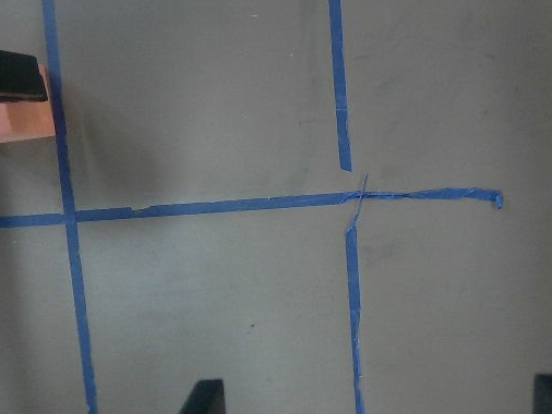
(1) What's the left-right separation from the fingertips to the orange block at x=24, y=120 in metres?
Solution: 0.259 left
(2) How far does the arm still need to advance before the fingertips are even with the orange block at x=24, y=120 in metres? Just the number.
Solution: 0.242
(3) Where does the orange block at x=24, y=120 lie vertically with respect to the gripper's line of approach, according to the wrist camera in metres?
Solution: 0.100 up
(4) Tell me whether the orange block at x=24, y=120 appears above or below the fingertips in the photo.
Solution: above
